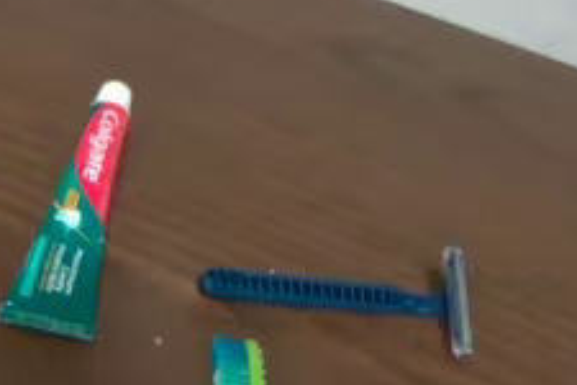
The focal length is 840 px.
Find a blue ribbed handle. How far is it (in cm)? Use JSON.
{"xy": [265, 288], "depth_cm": 33.6}
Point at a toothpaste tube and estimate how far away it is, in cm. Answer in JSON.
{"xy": [47, 304], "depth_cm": 29.6}
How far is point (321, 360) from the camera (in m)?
0.318
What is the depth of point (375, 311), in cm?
34.5
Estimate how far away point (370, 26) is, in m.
0.579
